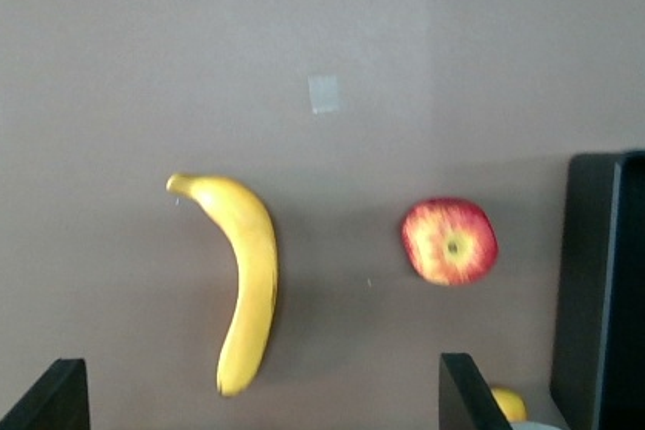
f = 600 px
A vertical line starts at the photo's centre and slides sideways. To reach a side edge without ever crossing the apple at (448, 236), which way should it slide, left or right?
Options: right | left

left

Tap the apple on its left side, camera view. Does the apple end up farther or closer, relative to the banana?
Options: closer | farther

farther

